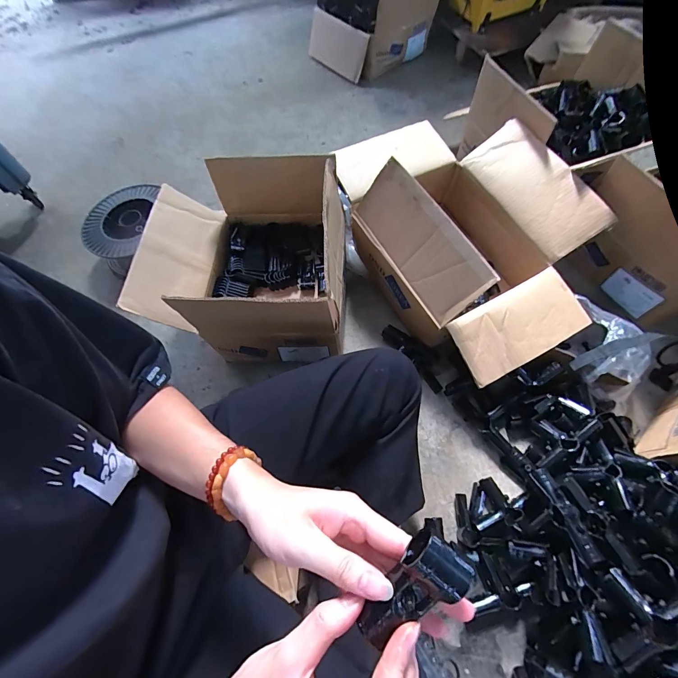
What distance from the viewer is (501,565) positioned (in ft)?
1.815

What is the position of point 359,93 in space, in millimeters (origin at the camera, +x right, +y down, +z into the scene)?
(72, -887, 1214)

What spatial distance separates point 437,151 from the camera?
2.546 feet

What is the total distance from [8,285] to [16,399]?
7.0 centimetres

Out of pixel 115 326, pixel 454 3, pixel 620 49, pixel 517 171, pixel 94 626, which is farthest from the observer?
pixel 454 3

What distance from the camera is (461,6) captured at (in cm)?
121.6

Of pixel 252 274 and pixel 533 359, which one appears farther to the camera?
pixel 252 274

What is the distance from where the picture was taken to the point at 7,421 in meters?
0.198

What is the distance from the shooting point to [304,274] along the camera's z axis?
2.456 ft

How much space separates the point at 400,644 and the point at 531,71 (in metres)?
1.614

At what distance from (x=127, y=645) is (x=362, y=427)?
1.051 ft

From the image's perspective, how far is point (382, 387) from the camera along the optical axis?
0.490 m

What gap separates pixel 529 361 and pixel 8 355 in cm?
69.8

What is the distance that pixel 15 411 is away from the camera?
0.201m

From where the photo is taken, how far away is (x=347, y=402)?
47.5 cm

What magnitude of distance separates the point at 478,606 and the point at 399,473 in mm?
256

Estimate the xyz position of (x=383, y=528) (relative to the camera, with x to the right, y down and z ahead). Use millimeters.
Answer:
(31, 133, 236)

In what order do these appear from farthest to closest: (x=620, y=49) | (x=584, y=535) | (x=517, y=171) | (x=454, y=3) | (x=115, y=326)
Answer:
(x=454, y=3) → (x=620, y=49) → (x=517, y=171) → (x=584, y=535) → (x=115, y=326)

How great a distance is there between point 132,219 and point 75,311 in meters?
0.706

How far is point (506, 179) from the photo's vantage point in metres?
0.726

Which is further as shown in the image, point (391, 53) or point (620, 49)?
point (391, 53)

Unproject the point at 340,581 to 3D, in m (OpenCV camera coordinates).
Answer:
(0.001, 0.157, 0.218)

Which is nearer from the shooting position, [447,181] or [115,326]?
[115,326]
